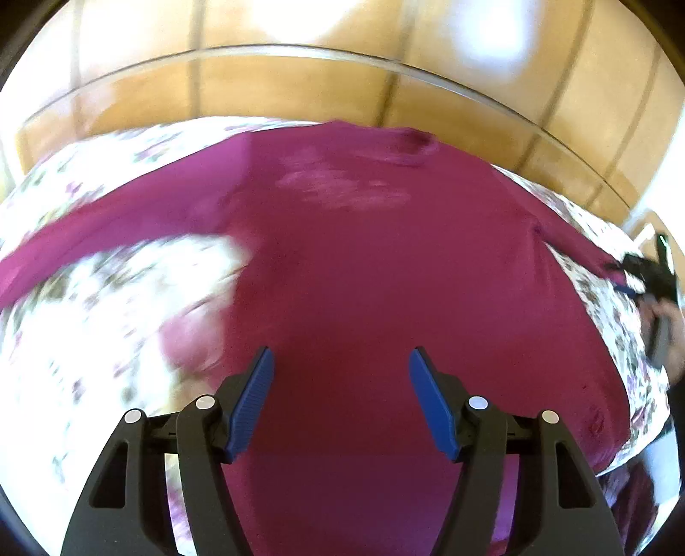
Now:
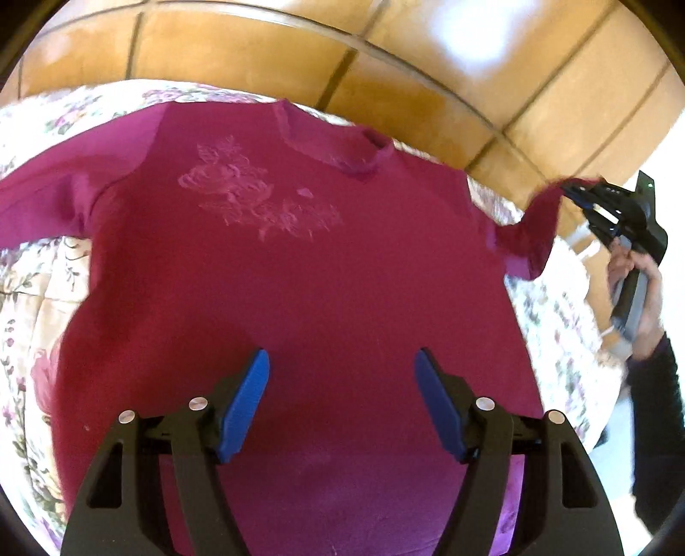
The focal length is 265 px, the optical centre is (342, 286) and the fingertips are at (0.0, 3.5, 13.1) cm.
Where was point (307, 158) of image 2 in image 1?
[369, 159]
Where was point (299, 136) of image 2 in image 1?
[360, 144]
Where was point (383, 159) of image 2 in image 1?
[428, 154]
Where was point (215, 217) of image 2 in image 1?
[314, 205]
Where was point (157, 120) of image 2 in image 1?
[248, 145]
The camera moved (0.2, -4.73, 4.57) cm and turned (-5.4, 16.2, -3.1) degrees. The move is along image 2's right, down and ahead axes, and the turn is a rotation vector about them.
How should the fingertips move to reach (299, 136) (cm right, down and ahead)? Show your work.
Match in image 1: (360, 144)
Lens distortion: too large to triangulate
Depth ≈ 24.3 cm
Right of the camera ≈ -4.5 cm
Down from the camera ≈ -15.7 cm
Offset = (right, down, depth) − fingertips = (-4.5, -15.7, 24.3) − (0.0, 3.5, 13.1) = (-4.5, -19.2, 11.2) cm
Would the fingertips close on that exact spot? no
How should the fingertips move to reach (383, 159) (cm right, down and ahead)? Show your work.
Match in image 1: (428, 154)
Lens distortion: too large to triangulate
Depth ≈ 27.7 cm
Right of the camera ≈ 4.7 cm
Down from the camera ≈ -14.6 cm
Offset = (right, down, depth) − fingertips = (4.7, -14.6, 27.7) − (0.0, 3.5, 13.1) = (4.7, -18.1, 14.6) cm
Would the fingertips close on that exact spot? no
